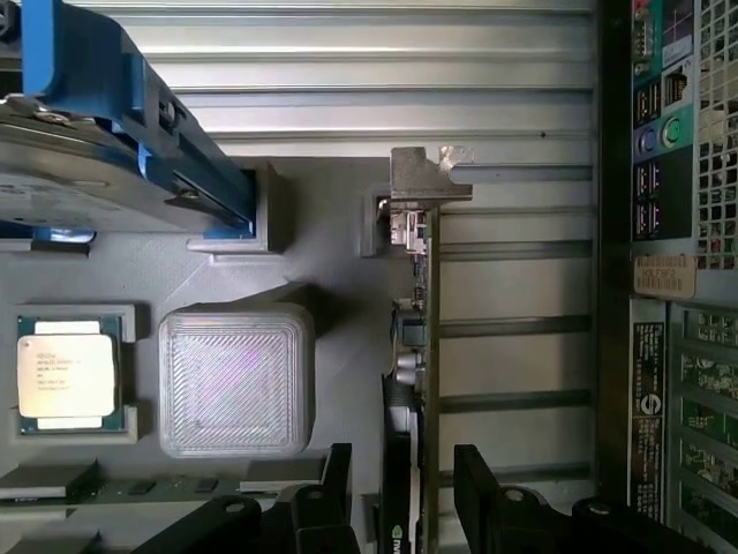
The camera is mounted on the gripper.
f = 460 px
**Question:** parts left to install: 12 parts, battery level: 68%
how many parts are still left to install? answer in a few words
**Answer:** 12 parts left

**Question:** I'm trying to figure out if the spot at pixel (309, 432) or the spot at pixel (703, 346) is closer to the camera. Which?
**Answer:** spot at pixel (309, 432)

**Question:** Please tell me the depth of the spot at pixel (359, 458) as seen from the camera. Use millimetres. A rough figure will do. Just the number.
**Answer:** 229

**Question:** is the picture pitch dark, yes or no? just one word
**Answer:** no

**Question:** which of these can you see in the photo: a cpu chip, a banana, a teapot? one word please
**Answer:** cpu

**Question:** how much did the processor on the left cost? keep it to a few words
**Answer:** can't tell from the photo

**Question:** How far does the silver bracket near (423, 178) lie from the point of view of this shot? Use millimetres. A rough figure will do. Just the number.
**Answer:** 104

